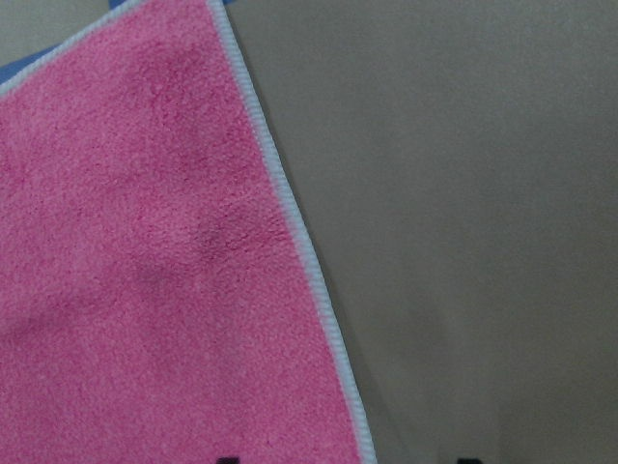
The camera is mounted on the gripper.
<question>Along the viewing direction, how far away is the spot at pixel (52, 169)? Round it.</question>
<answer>about 9 inches</answer>
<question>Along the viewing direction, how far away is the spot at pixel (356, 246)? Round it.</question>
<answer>about 7 inches</answer>
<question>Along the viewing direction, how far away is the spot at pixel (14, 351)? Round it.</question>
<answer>about 9 inches</answer>
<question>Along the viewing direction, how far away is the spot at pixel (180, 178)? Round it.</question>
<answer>about 8 inches</answer>
